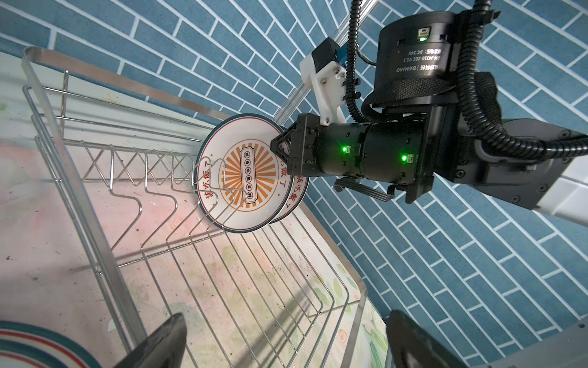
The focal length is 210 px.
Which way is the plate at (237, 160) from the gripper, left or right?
left
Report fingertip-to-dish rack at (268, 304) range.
about 266 mm
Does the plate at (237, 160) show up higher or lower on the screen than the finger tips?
higher
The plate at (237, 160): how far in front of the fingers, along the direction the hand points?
about 271 mm
